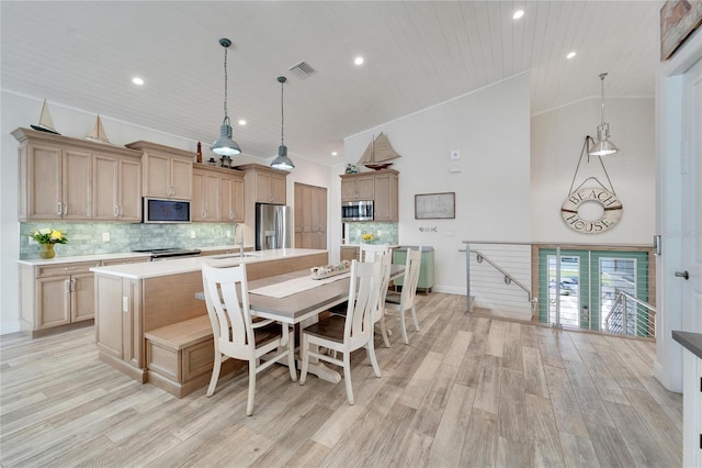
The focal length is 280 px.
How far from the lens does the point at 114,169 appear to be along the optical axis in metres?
3.83

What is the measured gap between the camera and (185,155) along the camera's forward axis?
4.51 meters

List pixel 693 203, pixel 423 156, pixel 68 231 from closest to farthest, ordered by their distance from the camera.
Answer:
pixel 693 203, pixel 68 231, pixel 423 156

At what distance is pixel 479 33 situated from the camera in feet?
11.3

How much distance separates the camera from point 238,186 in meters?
5.54

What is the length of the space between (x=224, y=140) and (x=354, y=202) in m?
3.35

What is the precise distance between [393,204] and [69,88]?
4.90 m

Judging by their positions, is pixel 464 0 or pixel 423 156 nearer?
pixel 464 0

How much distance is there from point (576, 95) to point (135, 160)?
7932 mm

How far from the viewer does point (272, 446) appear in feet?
5.11

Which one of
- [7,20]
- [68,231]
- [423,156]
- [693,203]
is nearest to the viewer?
[693,203]

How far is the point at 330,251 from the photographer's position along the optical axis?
8094 mm

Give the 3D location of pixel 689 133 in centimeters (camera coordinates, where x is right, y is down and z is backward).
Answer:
(235, -70, -193)

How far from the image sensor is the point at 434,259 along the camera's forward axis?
5258mm

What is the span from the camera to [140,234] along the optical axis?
436 cm

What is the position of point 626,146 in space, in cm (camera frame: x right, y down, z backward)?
(546, -173, -550)

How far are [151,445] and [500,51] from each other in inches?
213

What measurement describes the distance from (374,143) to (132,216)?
14.3 feet

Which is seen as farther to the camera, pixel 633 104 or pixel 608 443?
pixel 633 104

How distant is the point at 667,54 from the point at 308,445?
3584mm

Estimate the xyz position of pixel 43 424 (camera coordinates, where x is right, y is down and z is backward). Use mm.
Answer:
(-1930, 1194, -1743)

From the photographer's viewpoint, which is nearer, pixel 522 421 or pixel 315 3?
pixel 522 421

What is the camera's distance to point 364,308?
212cm
